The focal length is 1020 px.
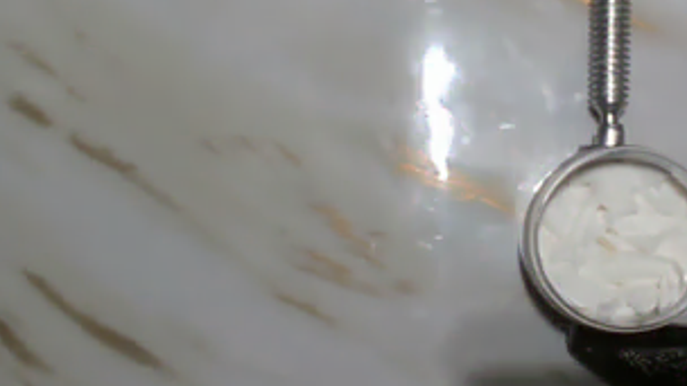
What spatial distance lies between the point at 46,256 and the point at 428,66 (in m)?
0.176

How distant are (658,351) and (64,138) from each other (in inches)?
10.07

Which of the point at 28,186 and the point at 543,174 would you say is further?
the point at 28,186

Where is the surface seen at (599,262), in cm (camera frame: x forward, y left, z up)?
(35.2, -9.0, -2.5)

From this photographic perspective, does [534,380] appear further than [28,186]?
No

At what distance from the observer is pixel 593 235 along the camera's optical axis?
354 millimetres

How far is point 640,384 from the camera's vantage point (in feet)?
1.262

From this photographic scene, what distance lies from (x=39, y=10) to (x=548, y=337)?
0.250 m

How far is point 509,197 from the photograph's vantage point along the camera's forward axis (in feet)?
1.346

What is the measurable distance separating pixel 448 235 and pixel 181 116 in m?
0.121

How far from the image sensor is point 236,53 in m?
0.428

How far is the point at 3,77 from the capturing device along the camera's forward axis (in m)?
0.441

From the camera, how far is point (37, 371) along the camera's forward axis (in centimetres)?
43.4

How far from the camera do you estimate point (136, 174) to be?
17.00 inches

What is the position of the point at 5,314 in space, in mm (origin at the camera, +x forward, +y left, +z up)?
(437, 138, -50)

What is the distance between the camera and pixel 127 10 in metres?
0.435

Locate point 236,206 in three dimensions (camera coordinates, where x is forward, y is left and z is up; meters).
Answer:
(0.426, 0.044, -0.006)

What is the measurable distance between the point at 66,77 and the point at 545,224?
0.211m

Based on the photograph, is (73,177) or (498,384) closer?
(498,384)

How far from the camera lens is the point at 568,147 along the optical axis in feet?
1.337

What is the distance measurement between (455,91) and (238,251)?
0.111 meters
